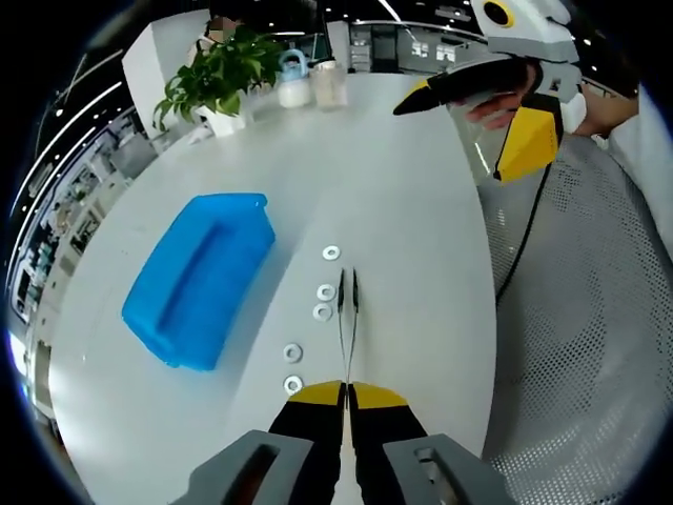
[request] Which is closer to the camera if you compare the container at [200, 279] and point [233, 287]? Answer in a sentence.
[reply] Of point [233, 287] and the container at [200, 279], the one nearer the lens is point [233, 287].
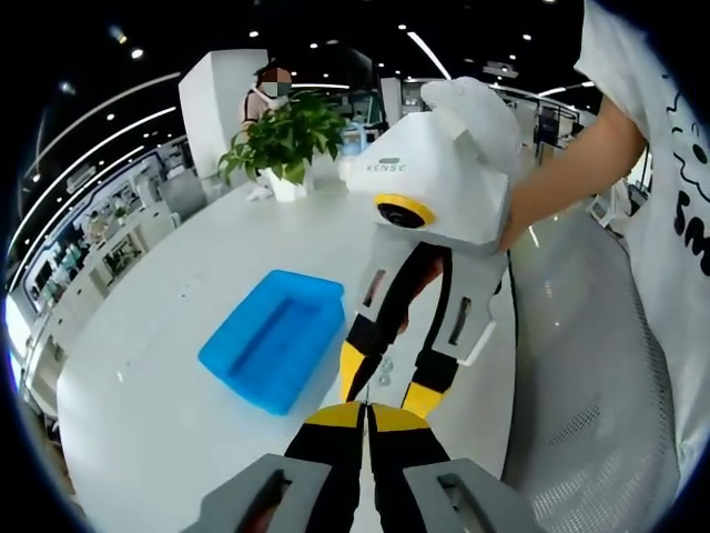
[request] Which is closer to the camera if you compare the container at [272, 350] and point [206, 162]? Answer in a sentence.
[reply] Of point [206, 162] and the container at [272, 350], the one nearer the lens is the container at [272, 350].
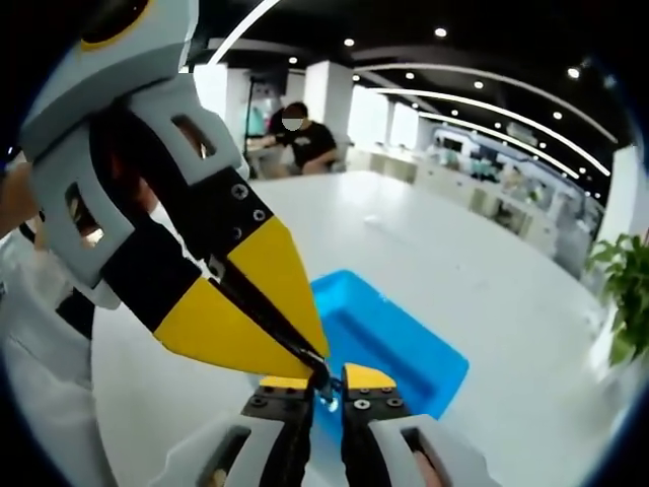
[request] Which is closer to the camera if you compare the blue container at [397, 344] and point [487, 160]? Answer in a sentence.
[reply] Of point [487, 160] and the blue container at [397, 344], the one nearer the lens is the blue container at [397, 344].
